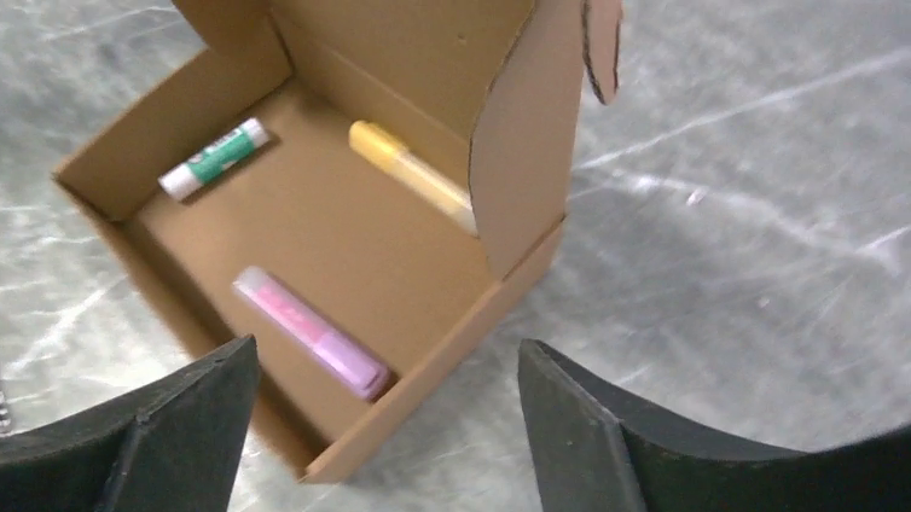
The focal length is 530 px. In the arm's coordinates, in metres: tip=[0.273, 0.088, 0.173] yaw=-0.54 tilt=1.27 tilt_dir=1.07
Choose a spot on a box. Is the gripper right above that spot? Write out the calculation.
Box: pixel (418, 274)
Spot straight below the gripper: (434, 431)
Error right in the picture ≈ -0.008 m
Error up in the picture ≈ 0.098 m
Picture right, in the arm's axes = (cos(yaw), sin(yaw)) = (cos(-0.54), sin(-0.54)) = (0.858, -0.514)
Picture up, in the arm's axes = (-sin(yaw), cos(yaw)) = (0.514, 0.858)
Move = error right × picture right + error up × picture up = -0.008 × (0.858, -0.514) + 0.098 × (0.514, 0.858) = (0.044, 0.088) m
Target = tip + move = (0.273, 0.088) + (0.044, 0.088) = (0.317, 0.176) m
Distance to move = √(0.044² + 0.088²) = 0.098 m
Lined up (within 0.02 m)? 0.098 ≥ 0.02, so no
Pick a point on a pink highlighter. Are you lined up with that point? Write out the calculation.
Pink highlighter: pixel (361, 371)
Spot straight below the gripper: (434, 431)
Error right in the picture ≈ -0.039 m
Error up in the picture ≈ 0.032 m
Picture right, in the arm's axes = (cos(yaw), sin(yaw)) = (cos(-0.54), sin(-0.54)) = (0.858, -0.514)
Picture up, in the arm's axes = (-sin(yaw), cos(yaw)) = (0.514, 0.858)
Move = error right × picture right + error up × picture up = -0.039 × (0.858, -0.514) + 0.032 × (0.514, 0.858) = (-0.017, 0.048) m
Target = tip + move = (0.273, 0.088) + (-0.017, 0.048) = (0.256, 0.136) m
Distance to move = √((-0.017)² + 0.048²) = 0.051 m
Lined up (within 0.02 m)? 0.051 ≥ 0.02, so no
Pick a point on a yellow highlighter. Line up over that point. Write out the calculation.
Yellow highlighter: pixel (378, 147)
Spot straight below the gripper: (434, 431)
Error right in the picture ≈ -0.033 m
Error up in the picture ≈ 0.185 m
Picture right, in the arm's axes = (cos(yaw), sin(yaw)) = (cos(-0.54), sin(-0.54)) = (0.858, -0.514)
Picture up, in the arm's axes = (-sin(yaw), cos(yaw)) = (0.514, 0.858)
Move = error right × picture right + error up × picture up = -0.033 × (0.858, -0.514) + 0.185 × (0.514, 0.858) = (0.067, 0.176) m
Target = tip + move = (0.273, 0.088) + (0.067, 0.176) = (0.340, 0.264) m
Distance to move = √(0.067² + 0.176²) = 0.188 m
Lined up to begin with (within 0.02 m)? 0.188 ≥ 0.02, so no
